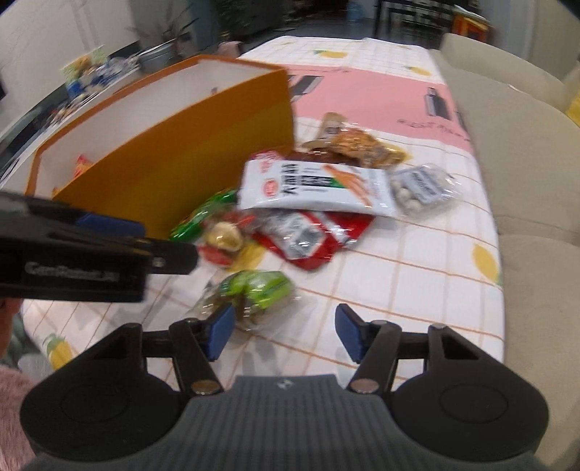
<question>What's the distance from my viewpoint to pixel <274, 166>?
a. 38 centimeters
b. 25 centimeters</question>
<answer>b</answer>
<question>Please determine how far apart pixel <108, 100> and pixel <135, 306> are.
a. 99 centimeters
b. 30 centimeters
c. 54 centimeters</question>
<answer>b</answer>
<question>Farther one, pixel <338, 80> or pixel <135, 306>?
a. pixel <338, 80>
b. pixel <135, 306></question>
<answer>a</answer>
